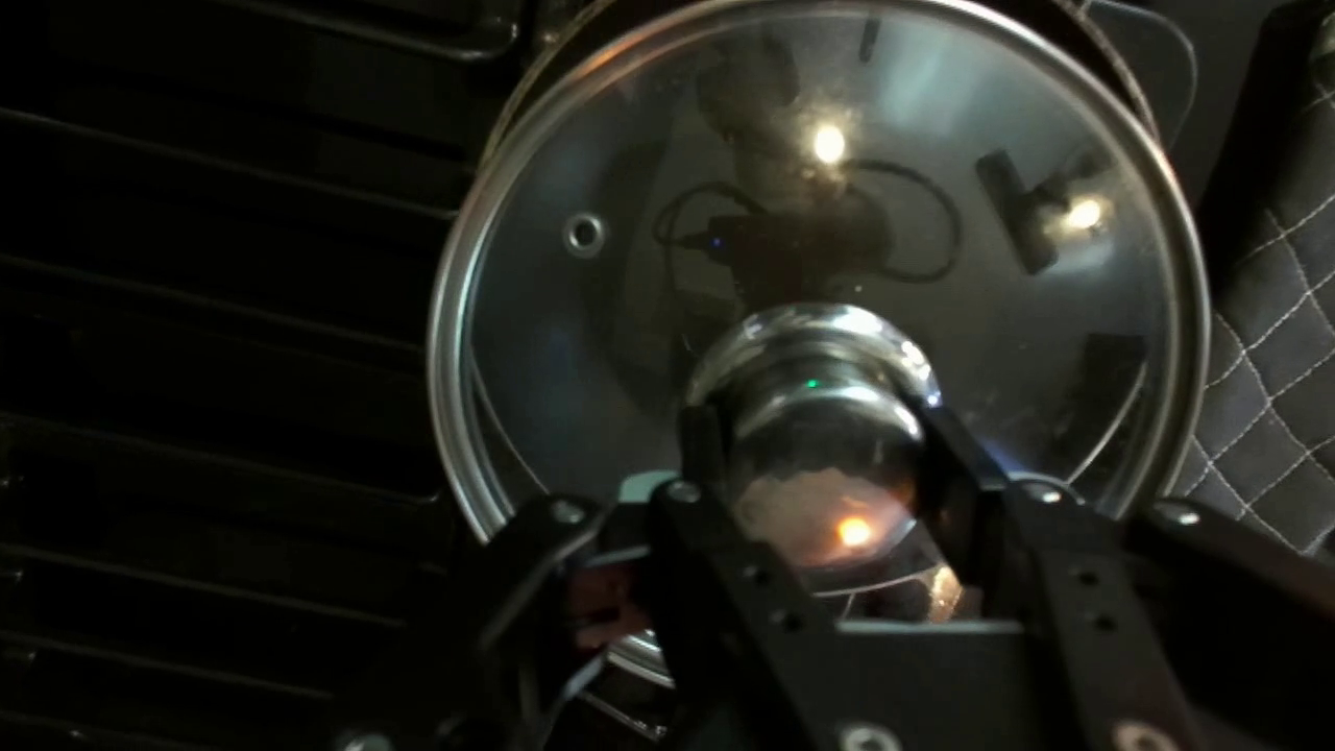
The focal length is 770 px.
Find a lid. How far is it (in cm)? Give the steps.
Pixel: (864, 154)
Edges: (441, 274), (1196, 246)
Size in pixels = √((1196 - 441)² + (274 - 246)²) = 756 px
True size ≈ 17.2 cm
Depth = focal length × true size / size in pixels = 770 × 17.2 / 756 = 17.5 cm
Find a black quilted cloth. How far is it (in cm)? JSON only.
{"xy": [1258, 470], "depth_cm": 32.2}
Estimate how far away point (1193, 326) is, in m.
0.18
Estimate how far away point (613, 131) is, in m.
0.17
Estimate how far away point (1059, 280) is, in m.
0.18
